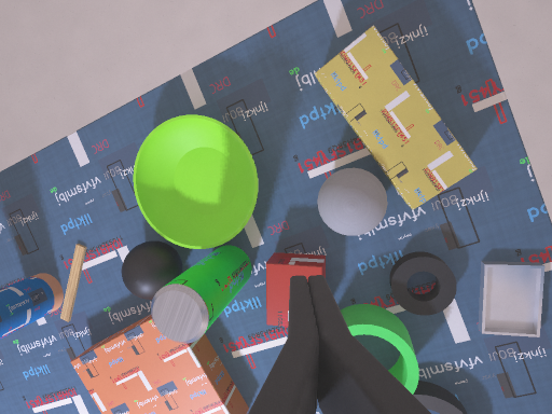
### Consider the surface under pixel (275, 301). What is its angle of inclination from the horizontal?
0°

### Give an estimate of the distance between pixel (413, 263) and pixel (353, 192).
0.11 metres

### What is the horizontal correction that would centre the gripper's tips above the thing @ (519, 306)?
0.20 metres

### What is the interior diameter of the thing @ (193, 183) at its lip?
0.14 metres

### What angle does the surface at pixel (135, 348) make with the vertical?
90°

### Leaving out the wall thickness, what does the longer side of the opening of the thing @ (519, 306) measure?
0.07 metres

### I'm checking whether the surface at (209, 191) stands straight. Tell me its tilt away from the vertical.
90°

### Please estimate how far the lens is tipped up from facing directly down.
15°

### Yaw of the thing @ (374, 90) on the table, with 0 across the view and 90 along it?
53°

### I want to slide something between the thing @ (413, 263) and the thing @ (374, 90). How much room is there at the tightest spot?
0.05 metres

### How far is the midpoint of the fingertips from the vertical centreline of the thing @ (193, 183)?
0.16 metres

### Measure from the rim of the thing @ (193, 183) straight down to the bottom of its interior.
0.03 metres

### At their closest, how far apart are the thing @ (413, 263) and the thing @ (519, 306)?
0.03 metres

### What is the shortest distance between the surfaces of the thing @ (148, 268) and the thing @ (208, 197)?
0.01 metres

